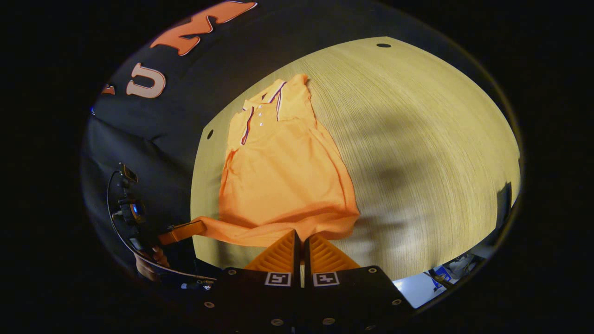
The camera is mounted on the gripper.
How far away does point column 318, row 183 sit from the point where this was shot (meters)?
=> 0.208 metres
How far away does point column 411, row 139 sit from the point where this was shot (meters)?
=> 0.156 metres
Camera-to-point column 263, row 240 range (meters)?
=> 0.180 metres
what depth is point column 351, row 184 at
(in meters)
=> 0.184 metres
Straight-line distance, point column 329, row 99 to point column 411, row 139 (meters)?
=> 0.181 metres
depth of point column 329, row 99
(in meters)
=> 0.261 metres
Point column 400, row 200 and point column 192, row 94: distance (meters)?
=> 0.812 metres
